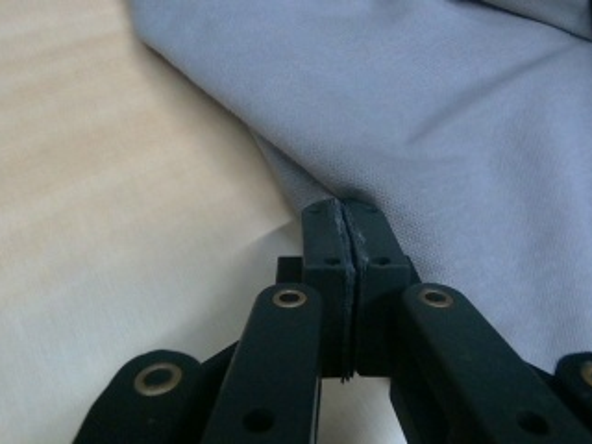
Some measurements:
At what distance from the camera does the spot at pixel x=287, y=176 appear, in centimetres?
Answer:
I'd estimate 11.3 centimetres.
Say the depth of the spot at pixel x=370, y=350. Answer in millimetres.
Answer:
The camera is 80 millimetres from the spot at pixel x=370, y=350.
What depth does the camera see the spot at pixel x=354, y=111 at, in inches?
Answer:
Estimated at 5.3 inches.
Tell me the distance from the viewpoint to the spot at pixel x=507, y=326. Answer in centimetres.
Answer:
Around 9.6 centimetres.
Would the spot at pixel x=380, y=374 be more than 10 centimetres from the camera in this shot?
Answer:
No.
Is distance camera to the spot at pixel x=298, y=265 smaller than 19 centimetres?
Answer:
Yes.
